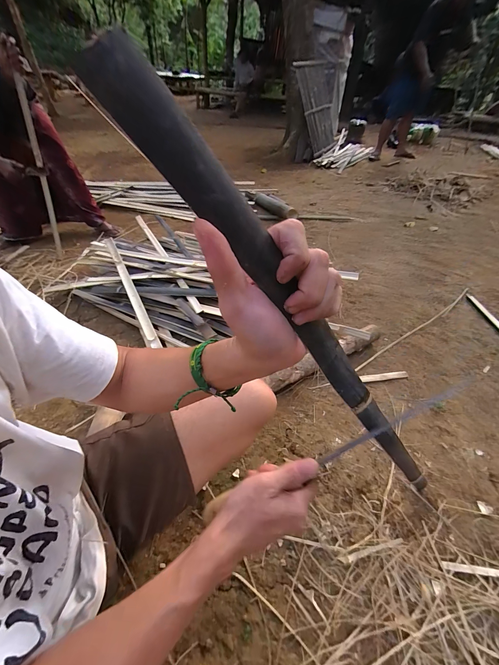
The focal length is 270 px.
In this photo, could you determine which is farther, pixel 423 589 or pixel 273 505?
pixel 423 589

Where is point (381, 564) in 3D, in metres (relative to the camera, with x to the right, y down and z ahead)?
(0.273, 0.481, 0.566)

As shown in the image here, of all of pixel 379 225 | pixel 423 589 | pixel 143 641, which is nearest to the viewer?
pixel 143 641

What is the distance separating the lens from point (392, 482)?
2.259 ft

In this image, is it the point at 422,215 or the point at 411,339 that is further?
the point at 422,215

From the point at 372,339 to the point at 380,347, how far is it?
0.057m

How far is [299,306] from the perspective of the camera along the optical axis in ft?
0.683

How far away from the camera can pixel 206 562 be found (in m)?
0.268

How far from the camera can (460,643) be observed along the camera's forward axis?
0.489 meters

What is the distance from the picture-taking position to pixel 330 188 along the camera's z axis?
2522 mm

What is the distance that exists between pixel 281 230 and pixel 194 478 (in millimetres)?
416

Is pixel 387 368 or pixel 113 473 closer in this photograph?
pixel 113 473

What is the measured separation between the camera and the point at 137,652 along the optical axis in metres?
0.234

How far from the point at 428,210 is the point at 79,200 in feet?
7.932

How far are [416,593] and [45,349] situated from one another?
0.771 meters

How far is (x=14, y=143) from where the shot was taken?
1.462m

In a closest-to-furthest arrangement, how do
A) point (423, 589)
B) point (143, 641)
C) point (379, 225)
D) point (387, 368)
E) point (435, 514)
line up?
1. point (143, 641)
2. point (423, 589)
3. point (435, 514)
4. point (387, 368)
5. point (379, 225)

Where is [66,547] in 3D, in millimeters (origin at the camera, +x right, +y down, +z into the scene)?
(-211, 248, 315)

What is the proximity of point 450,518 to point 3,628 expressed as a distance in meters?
0.815

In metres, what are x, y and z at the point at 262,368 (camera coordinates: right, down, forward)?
(0.011, 0.030, 0.228)

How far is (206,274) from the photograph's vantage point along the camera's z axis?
3.686 feet

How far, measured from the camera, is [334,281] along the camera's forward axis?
0.683 feet

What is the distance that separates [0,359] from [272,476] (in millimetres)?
287
